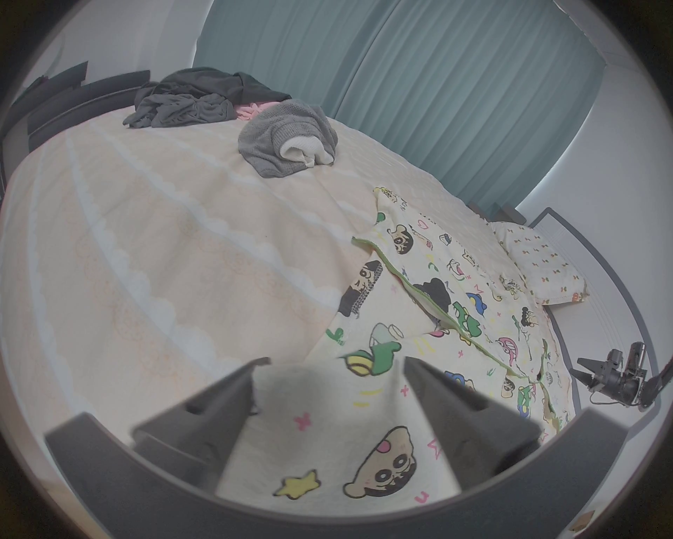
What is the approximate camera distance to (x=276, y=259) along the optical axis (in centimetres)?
13.2

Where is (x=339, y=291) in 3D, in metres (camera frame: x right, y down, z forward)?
(0.003, 0.017, 0.137)

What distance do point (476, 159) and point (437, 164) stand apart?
327 mm

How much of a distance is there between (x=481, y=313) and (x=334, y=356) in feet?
0.821

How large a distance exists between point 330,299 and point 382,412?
81 millimetres

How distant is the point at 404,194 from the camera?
15.30 inches

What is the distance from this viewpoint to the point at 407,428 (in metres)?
0.087

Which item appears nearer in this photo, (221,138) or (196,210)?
(196,210)

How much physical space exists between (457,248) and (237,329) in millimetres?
363

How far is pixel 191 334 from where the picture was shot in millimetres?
79

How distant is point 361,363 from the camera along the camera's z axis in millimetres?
103

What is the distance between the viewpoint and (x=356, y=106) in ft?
3.417

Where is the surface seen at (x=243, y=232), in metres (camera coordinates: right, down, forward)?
(-0.074, -0.030, 0.135)

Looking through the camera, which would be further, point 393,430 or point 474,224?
point 474,224

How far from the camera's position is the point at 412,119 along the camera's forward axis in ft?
3.313

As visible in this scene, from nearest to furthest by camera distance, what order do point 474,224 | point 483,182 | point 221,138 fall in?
point 221,138
point 474,224
point 483,182

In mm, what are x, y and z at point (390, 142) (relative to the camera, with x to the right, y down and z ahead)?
(419, -954, 1168)

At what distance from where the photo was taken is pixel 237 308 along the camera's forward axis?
99 millimetres

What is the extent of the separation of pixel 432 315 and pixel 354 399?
0.113 metres

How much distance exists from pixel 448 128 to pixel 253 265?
5.212ft

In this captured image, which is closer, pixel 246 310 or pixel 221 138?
pixel 246 310

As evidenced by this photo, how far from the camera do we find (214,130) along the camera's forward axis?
0.249 m

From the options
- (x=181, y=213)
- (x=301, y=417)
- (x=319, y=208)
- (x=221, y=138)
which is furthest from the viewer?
(x=221, y=138)
